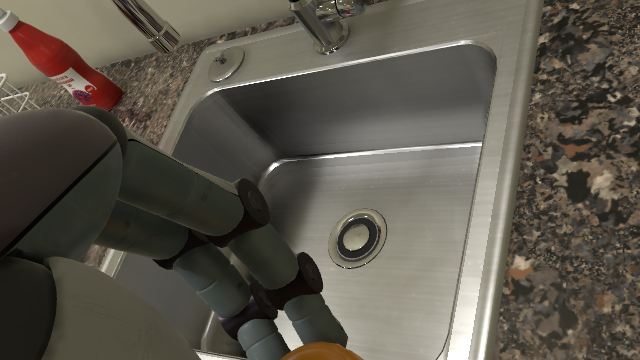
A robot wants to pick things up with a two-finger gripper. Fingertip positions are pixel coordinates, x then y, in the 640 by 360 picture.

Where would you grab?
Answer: [[211, 74], [232, 48]]

